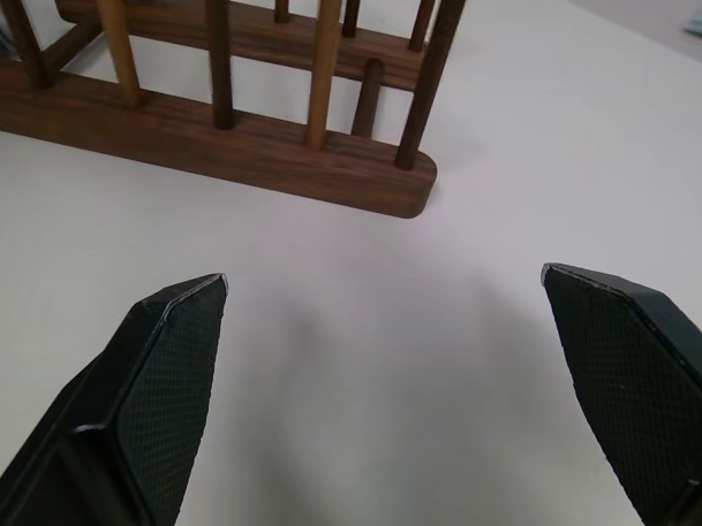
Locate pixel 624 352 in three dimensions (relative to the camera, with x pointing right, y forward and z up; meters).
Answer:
(0.045, 0.075, -0.015)

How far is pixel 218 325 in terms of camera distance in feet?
0.319

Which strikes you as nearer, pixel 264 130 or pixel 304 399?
pixel 304 399

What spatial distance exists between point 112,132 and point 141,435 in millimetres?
165

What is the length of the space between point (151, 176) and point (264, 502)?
141 mm

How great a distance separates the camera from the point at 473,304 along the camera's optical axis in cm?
16.5

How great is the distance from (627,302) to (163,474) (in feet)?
0.257

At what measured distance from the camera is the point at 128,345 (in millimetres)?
66

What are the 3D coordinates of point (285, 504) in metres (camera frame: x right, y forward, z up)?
(-0.017, 0.118, -0.063)

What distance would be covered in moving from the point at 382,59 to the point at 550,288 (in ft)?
0.661

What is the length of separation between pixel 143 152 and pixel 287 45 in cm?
11.9

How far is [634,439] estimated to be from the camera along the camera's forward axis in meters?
0.072

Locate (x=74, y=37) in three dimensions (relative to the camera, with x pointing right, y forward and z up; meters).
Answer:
(-0.139, 0.223, 0.114)

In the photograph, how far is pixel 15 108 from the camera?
18.5 cm

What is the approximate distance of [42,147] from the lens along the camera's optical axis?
0.637 ft

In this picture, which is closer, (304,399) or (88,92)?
(304,399)

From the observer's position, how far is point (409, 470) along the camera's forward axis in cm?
12.9

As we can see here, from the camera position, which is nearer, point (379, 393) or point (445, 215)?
point (379, 393)

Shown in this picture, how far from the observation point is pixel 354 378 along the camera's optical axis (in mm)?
144

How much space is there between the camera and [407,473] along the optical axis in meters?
0.128
